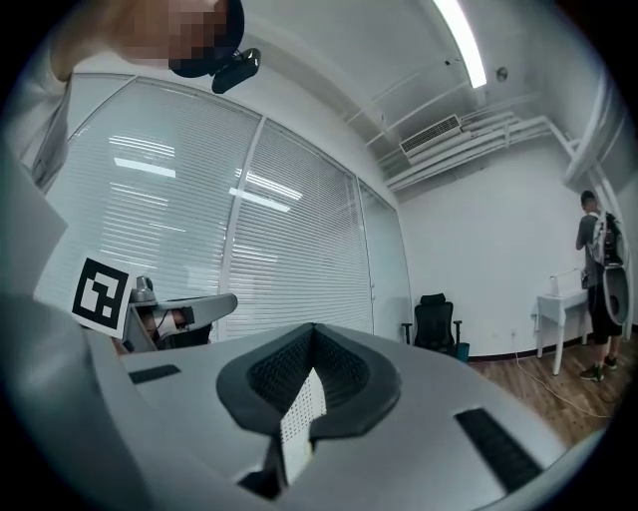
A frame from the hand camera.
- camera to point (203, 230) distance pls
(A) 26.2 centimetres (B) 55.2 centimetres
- B
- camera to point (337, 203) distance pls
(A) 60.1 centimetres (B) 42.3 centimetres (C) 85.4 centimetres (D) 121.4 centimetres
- D
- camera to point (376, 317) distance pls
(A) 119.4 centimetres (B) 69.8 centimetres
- A
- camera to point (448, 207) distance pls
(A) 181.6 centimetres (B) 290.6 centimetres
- A
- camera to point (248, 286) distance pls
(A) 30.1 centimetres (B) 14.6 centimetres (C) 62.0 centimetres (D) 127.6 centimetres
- C
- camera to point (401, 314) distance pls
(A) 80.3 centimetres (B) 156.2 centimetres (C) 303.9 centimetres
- B
